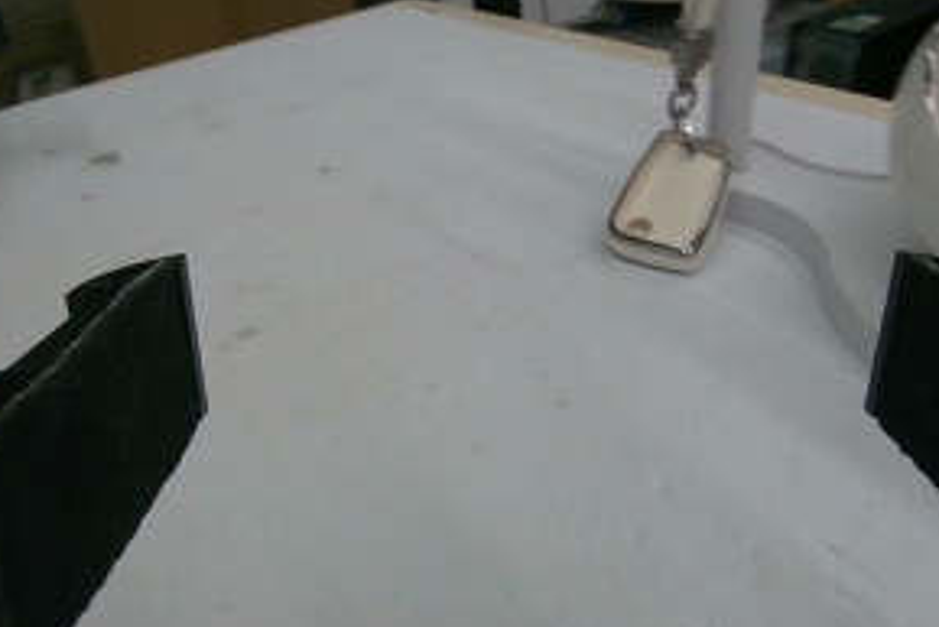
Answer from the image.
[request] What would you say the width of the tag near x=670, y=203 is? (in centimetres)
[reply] 4.1 centimetres, roughly.
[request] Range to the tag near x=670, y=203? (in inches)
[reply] Maybe 11.7 inches.
